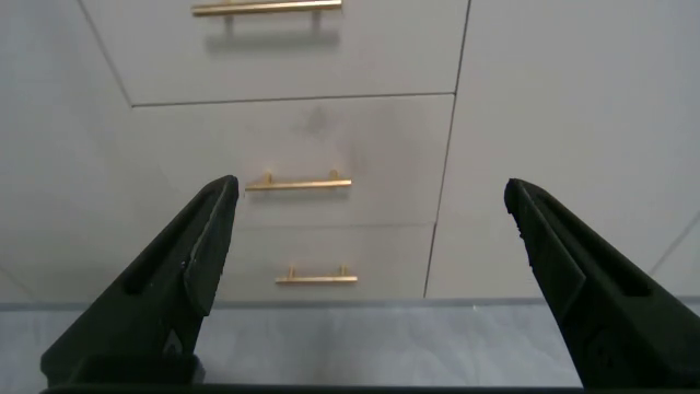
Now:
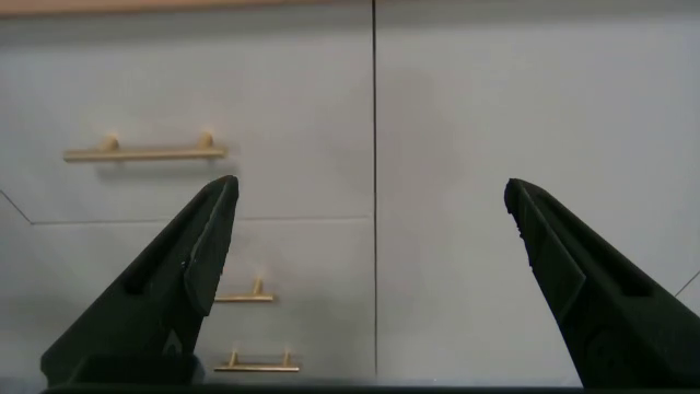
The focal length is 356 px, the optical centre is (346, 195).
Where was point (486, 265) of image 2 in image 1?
[552, 151]
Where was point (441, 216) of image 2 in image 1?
[522, 87]
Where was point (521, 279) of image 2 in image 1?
[582, 171]
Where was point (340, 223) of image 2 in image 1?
[429, 96]
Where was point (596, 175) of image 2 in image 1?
[671, 34]
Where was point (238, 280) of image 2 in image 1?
[318, 172]
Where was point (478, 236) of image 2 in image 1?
[551, 114]
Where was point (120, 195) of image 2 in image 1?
[234, 59]
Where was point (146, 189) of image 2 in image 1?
[259, 51]
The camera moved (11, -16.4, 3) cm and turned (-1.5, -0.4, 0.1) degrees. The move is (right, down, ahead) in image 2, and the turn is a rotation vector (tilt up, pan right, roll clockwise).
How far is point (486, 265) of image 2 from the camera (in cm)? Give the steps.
In image 1: (552, 151)
Lens distortion: small
Without the rotation = (552, 151) rotated by (1.5, 0.4, -0.1) degrees = (556, 141)
Parallax in y = 141 - 265 = -124 px
Pixels from centre = 141 - 195 = -54 px
Depth = (focal length · move down - pixels from centre · move ahead) / parallax = (356 · (-16.4) - (-54) · 3) / (-124) = (-5838.4 - (-162)) / (-124) = -5676.4 / (-124) = 45.8 cm
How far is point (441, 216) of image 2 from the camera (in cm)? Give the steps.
In image 1: (522, 87)
Lens distortion: small
Without the rotation = (522, 87) rotated by (1.5, 0.4, -0.1) degrees = (526, 76)
Parallax in y = 76 - 216 = -140 px
Pixels from centre = 76 - 195 = -119 px
Depth = (focal length · move down - pixels from centre · move ahead) / parallax = (356 · (-16.4) - (-119) · 3) / (-140) = (-5838.4 - (-357)) / (-140) = -5481.4 / (-140) = 39.2 cm
